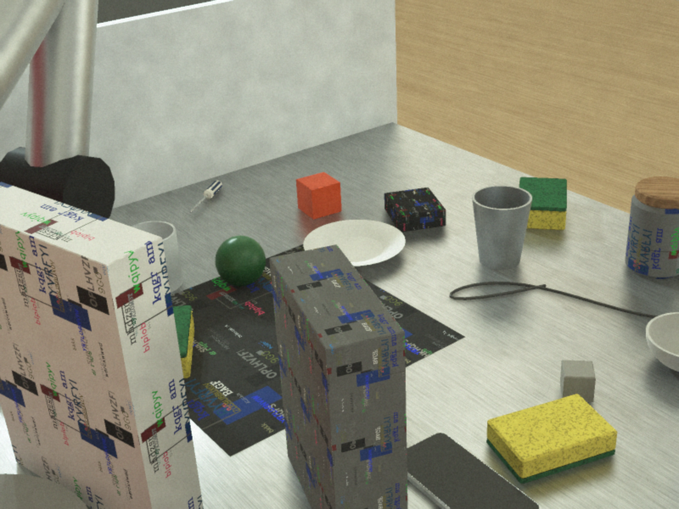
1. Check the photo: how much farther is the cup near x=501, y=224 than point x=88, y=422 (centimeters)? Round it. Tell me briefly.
About 39 cm.
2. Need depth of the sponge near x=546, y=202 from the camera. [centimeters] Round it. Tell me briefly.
133 cm or so.
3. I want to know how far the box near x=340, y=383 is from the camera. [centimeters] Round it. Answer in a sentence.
It's roughly 70 cm from the lens.
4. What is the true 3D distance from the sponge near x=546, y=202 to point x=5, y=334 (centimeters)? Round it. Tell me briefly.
About 79 cm, straight-line.
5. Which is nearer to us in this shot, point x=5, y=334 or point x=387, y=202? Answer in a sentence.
Point x=5, y=334 is the nearer one.
